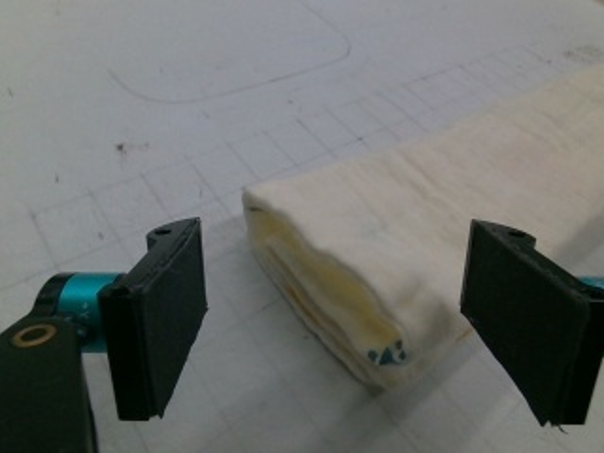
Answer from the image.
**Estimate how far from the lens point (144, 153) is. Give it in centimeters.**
about 16.7 cm

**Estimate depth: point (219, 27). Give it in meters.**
about 0.241 m

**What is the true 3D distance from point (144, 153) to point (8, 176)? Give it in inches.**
about 1.9 in

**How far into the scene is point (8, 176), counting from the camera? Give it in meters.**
about 0.147 m

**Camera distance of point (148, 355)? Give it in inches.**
about 2.7 in

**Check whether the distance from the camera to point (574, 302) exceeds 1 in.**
yep

